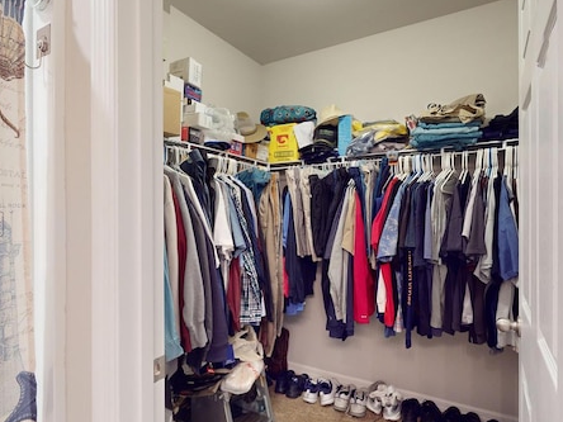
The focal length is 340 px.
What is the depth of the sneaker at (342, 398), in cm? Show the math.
Edges: (347, 384), (338, 411)
Physical size parallel to the image plane: about 18.2 cm
Apparent size = sqrt((347 - 338)^2 + (411 - 384)^2) = 28 px
Distance = focal length * physical size / apparent size = 340 * 18.2 / 28 = 221.0 cm
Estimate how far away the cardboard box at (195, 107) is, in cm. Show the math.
Edges: (183, 108), (208, 108)
Physical size parallel to the image plane: about 14.4 cm
Apparent size = 208 - 183 = 25 px
Distance = focal length * physical size / apparent size = 340 * 14.4 / 25 = 195.8 cm
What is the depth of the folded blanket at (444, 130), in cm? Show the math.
Edges: (411, 131), (479, 130)
Physical size parallel to the image plane: about 38.5 cm
Apparent size = sqrt((479 - 411)^2 + (131 - 130)^2) = 68 px
Distance = focal length * physical size / apparent size = 340 * 38.5 / 68 = 192.5 cm
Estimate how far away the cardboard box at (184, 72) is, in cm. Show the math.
Edges: (169, 65), (202, 82)
Physical size parallel to the image plane: about 21.6 cm
Apparent size = sqrt((202 - 169)^2 + (82 - 65)^2) = 37 px
Distance = focal length * physical size / apparent size = 340 * 21.6 / 37 = 198.5 cm
